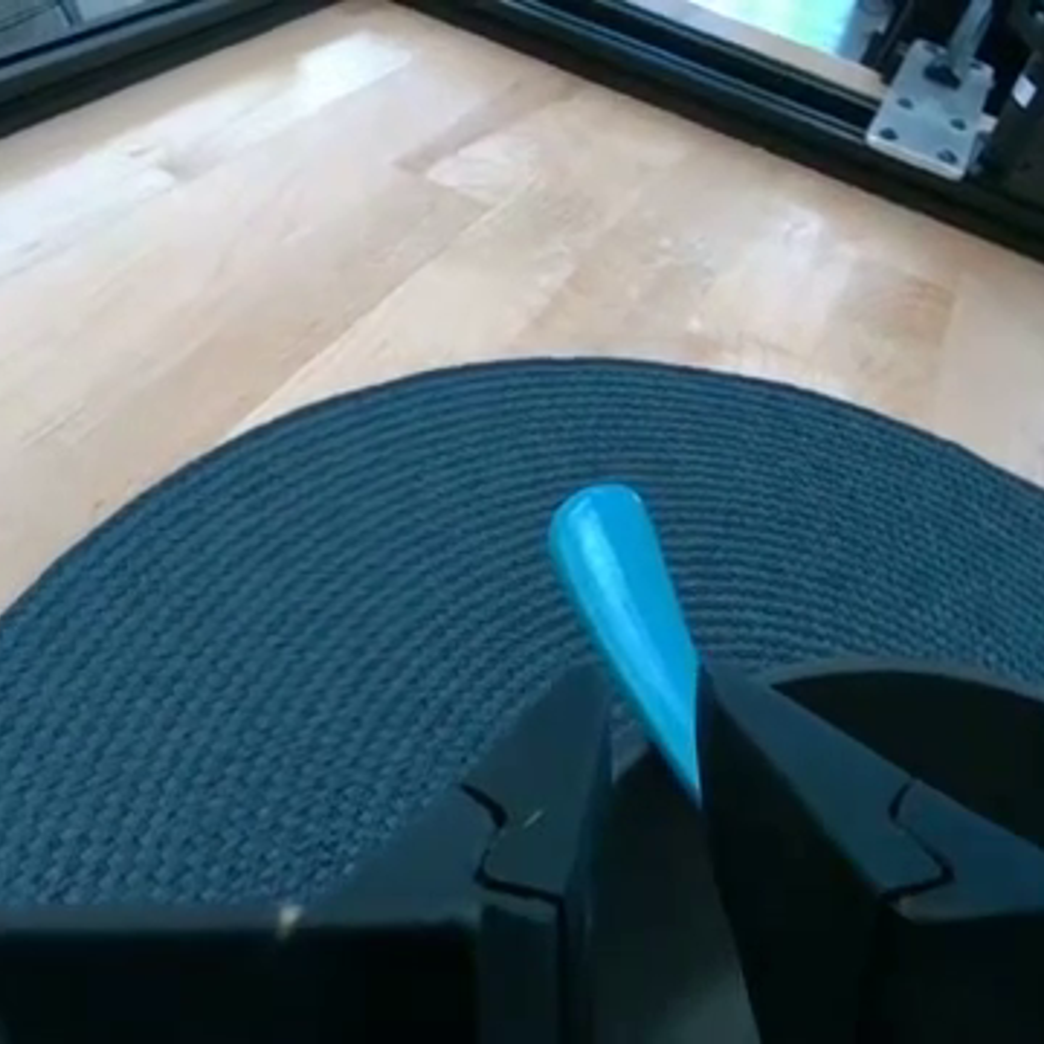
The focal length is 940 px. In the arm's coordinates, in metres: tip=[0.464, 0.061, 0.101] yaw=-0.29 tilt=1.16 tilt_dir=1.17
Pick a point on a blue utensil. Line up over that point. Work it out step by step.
Blue utensil: pixel (604, 540)
Spot straight below the gripper: (491, 997)
Offset right in the image ≈ -0.004 m
Offset up in the image ≈ 0.026 m
Image right, in the arm's axes = (cos(yaw), sin(yaw)) = (cos(-0.29), sin(-0.29)) = (0.958, -0.286)
Image up, in the arm's axes = (-sin(yaw), cos(yaw)) = (0.286, 0.958)
Move = offset right × image right + offset up × image up = -0.004 × (0.958, -0.286) + 0.026 × (0.286, 0.958) = (0.004, 0.026) m
Goal = tip + move = (0.464, 0.061) + (0.004, 0.026) = (0.468, 0.087) m
Distance to move = √(0.004² + 0.026²) = 0.026 m
Lined up to begin with (within 0.02 m)? 0.026 ≥ 0.02, so no
